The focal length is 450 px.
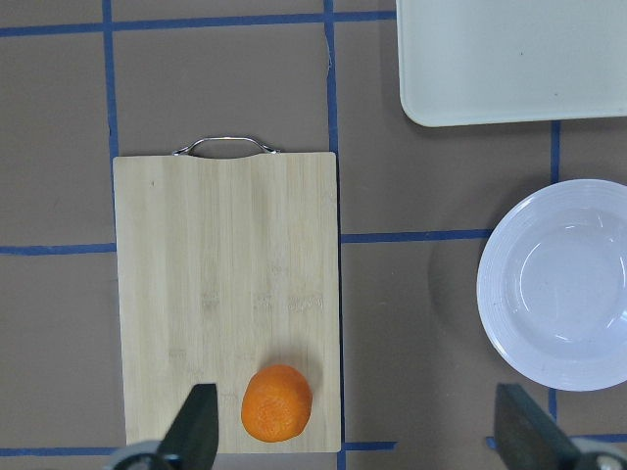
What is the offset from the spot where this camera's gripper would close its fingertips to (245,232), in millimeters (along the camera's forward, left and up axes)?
(343, 92, 60)

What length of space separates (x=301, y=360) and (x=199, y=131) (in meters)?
0.281

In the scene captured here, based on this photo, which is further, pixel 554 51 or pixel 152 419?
pixel 152 419

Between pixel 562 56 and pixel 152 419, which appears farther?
pixel 152 419

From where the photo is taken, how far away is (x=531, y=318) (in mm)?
502

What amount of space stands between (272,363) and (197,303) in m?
0.110

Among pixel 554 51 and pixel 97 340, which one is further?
pixel 97 340

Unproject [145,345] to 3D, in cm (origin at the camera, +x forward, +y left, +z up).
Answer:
(51.5, 19.6, -12.6)

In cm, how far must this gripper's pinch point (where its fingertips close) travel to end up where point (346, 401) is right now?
38.8

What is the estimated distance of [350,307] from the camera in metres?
0.515

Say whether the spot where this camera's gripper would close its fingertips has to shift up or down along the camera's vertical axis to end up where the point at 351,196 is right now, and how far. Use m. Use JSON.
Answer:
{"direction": "up", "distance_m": 0.101}

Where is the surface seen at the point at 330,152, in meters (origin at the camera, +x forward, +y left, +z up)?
(0.501, -0.014, 0.091)

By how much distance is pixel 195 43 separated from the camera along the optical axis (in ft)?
1.628

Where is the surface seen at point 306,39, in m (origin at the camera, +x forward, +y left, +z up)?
(0.493, 0.013, 0.212)

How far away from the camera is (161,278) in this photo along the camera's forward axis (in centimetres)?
50.9

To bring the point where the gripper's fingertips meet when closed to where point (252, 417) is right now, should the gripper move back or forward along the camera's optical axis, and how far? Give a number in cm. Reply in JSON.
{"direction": "forward", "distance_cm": 28.9}

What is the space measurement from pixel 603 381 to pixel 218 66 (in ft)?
1.787

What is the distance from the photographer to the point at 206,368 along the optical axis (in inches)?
20.31

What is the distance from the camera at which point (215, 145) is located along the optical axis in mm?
503

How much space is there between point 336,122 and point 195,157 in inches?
6.30

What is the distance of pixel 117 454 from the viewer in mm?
531

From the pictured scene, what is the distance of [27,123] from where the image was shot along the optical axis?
19.93 inches

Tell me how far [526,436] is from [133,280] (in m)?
0.468

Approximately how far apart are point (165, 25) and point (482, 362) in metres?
0.517

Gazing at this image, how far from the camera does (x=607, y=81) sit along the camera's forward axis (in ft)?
1.606
